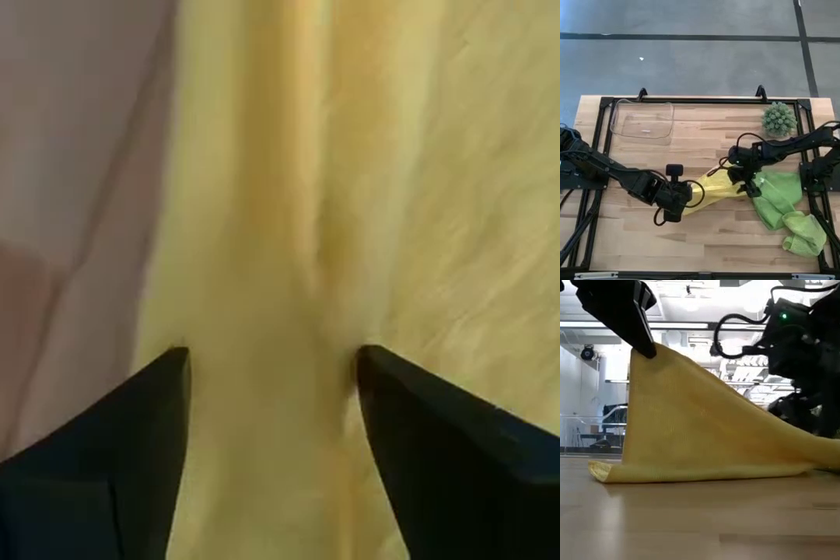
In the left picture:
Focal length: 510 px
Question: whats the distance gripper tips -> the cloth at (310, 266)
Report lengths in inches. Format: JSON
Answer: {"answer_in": 1.7}

